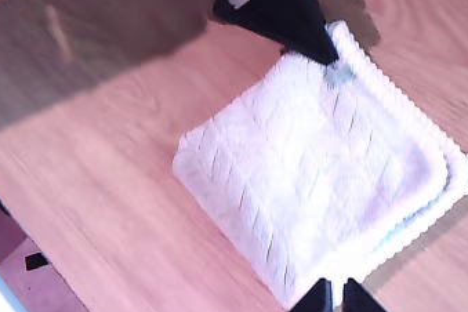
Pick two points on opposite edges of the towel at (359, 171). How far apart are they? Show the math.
True size ≈ 14.2 cm
Edges: (274, 66), (414, 239)
Size in pixels = √((414 - 274)² + (239 - 66)²) = 223 px
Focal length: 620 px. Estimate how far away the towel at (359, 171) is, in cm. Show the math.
Depth = focal length × true size / size in pixels = 620 × 14.2 / 223 = 39.5 cm
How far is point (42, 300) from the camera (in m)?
1.079
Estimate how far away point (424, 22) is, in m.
0.424
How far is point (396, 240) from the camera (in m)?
0.360
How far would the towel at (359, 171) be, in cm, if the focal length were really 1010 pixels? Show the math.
Depth = focal length × true size / size in pixels = 1010 × 14.2 / 223 = 64.3 cm
